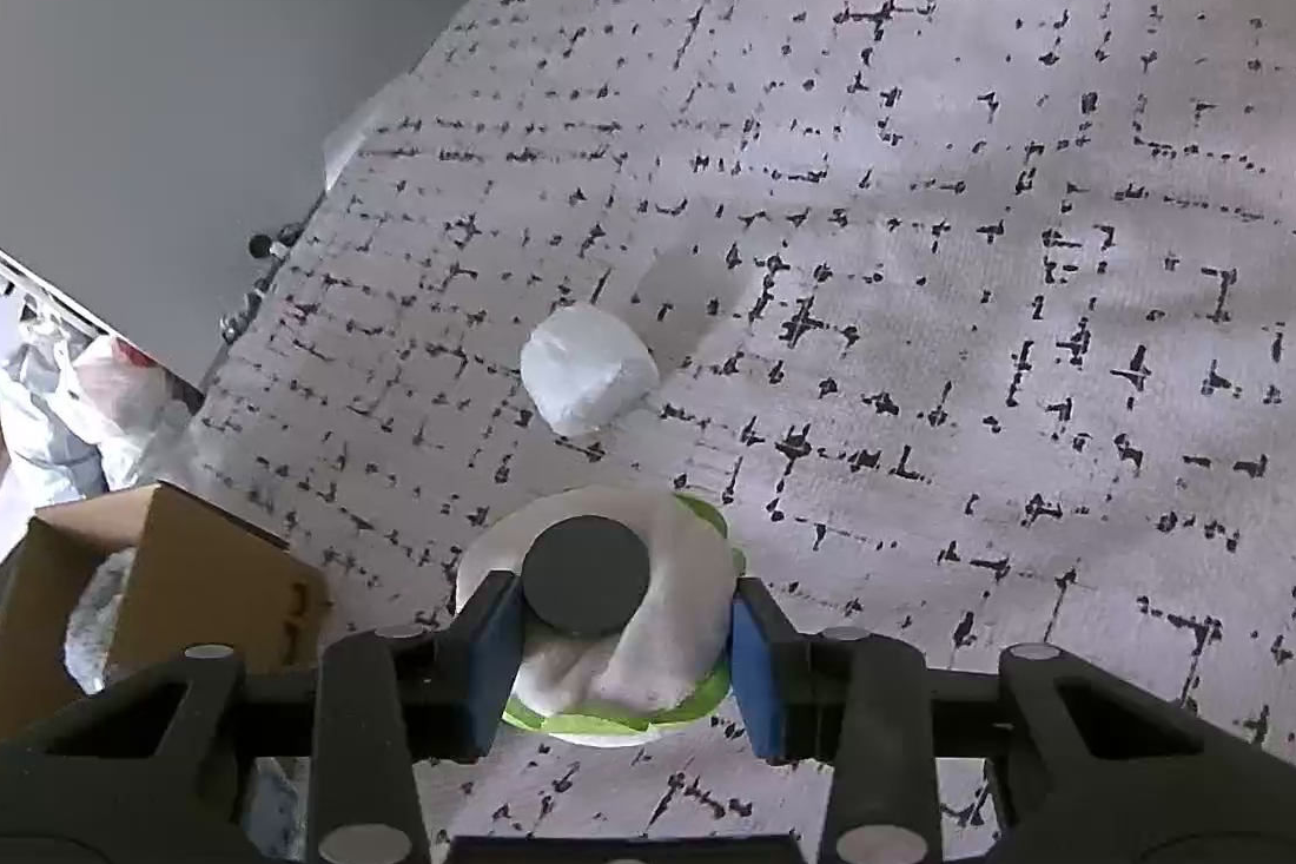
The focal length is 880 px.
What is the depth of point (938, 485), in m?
0.24
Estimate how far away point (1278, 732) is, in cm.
14.9
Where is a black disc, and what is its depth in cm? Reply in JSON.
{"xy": [584, 571], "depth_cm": 13.6}
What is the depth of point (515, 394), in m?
0.36
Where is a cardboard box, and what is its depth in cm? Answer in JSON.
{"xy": [211, 575], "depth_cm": 31.6}
